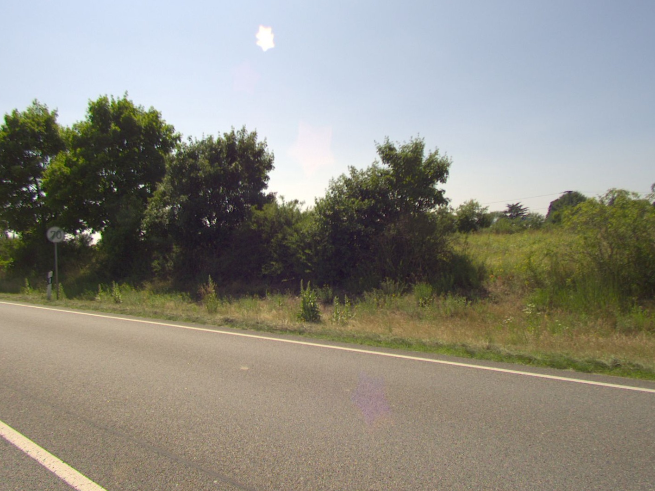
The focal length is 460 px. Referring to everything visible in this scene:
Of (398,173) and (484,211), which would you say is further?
(484,211)

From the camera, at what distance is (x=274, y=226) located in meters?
16.4

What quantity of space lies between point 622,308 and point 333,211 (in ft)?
25.3

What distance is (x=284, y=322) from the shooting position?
9.50 metres

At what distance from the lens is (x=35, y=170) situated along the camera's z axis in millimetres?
25239

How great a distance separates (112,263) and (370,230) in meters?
13.7

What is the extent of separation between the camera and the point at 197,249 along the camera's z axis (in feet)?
61.0

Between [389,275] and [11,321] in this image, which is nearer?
[11,321]

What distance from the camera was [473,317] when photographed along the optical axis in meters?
10.7

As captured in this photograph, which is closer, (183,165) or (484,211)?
(183,165)

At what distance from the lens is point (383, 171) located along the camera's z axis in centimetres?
1498

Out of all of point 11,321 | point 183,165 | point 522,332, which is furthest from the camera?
point 183,165

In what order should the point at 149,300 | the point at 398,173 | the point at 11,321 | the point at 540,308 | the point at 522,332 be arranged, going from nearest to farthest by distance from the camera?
the point at 522,332 → the point at 540,308 → the point at 11,321 → the point at 398,173 → the point at 149,300

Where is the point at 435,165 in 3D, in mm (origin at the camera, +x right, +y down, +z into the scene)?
(3364, -2424, 14915)

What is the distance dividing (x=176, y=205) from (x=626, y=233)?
557 inches

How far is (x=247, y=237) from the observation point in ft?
54.5

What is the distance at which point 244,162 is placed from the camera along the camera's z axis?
1864cm

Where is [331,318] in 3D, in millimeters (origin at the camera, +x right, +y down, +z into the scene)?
(75, 1734, 11287)

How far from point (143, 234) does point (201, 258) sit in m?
4.85

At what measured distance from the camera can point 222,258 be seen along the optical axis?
16.8m

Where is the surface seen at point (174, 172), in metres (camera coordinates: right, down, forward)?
(-6.24, -2.90, 18.43)

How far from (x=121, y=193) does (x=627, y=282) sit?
67.2 ft

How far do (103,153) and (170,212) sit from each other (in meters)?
6.88
